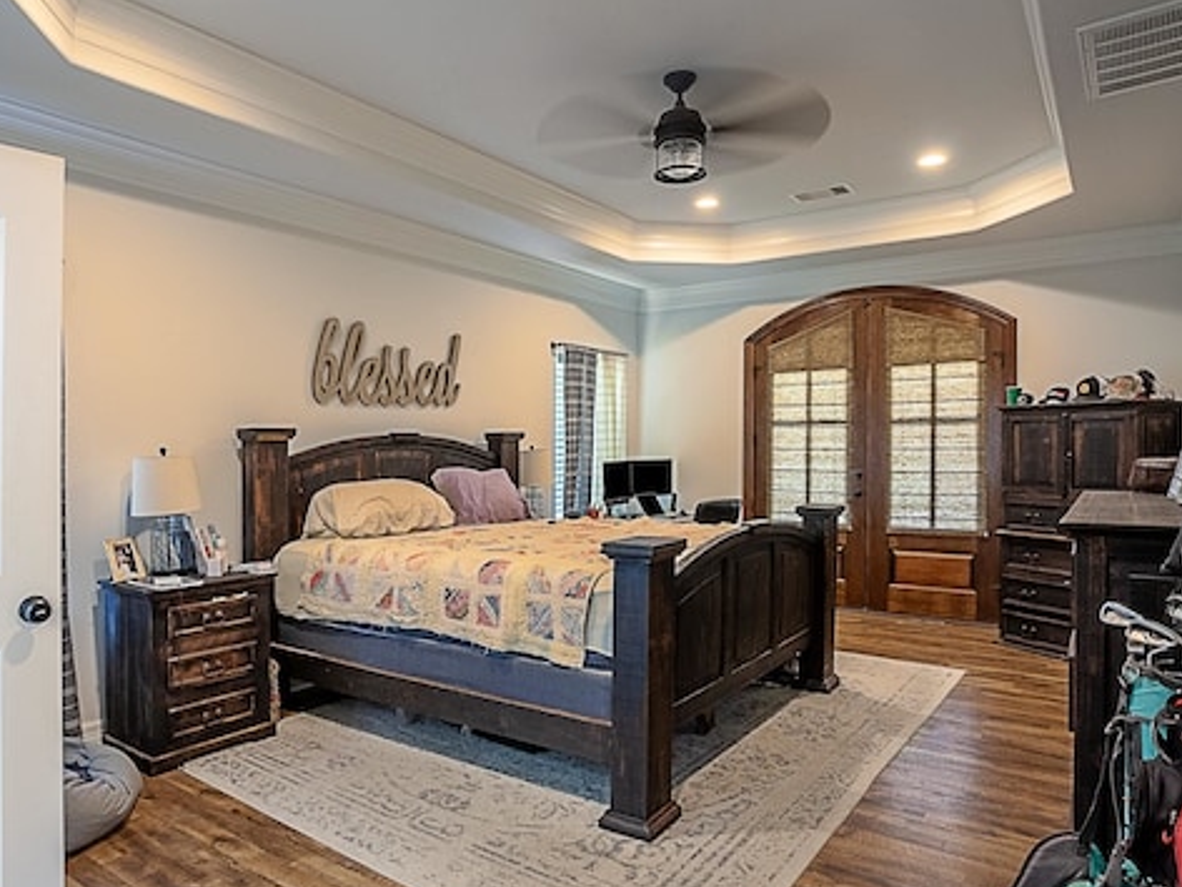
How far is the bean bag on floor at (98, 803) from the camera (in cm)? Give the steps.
Edges: (68, 736), (68, 855)
True span ≈ 40.9 cm
Span in pixels = 855 - 736 = 119 px
Focal length ≈ 850 px
Depth = focal length × true span / span in pixels = 850 × 40.9 / 119 = 292.1 cm
